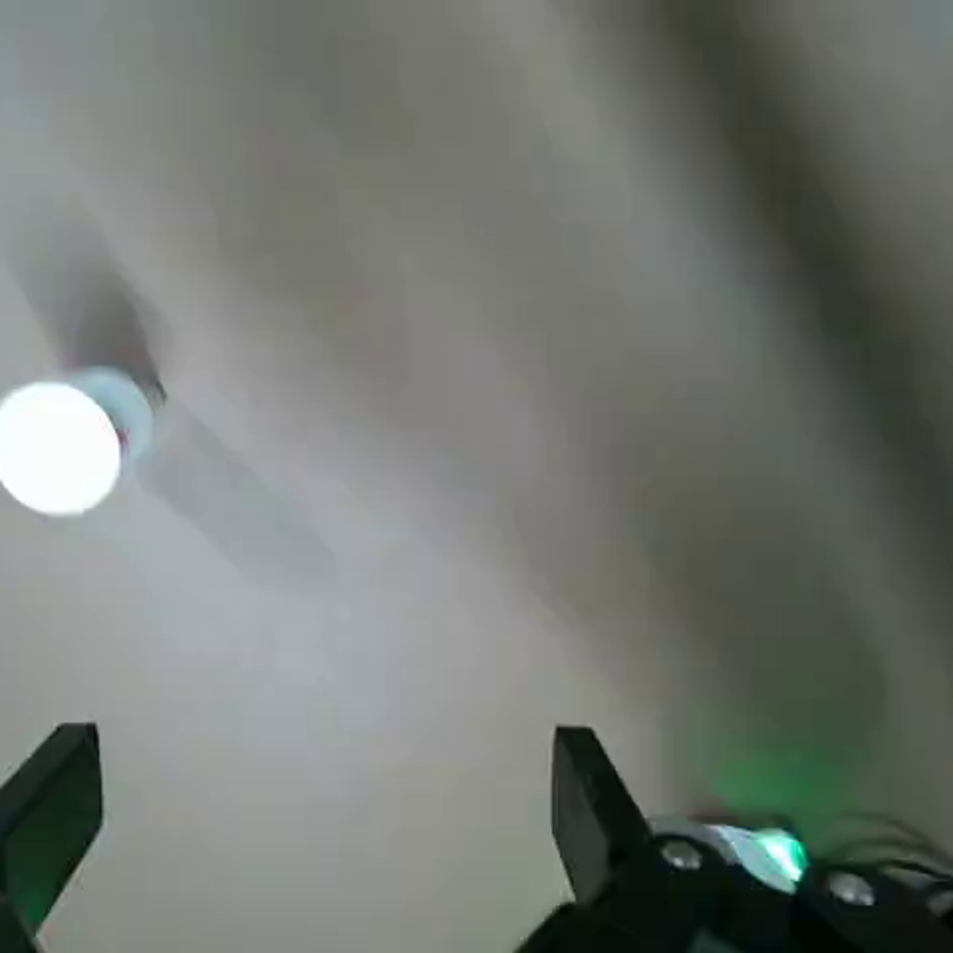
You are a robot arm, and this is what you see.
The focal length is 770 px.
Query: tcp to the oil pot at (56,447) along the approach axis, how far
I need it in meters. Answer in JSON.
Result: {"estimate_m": 0.208}
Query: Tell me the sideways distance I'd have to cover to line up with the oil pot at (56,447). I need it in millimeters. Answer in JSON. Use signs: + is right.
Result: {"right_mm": -143}
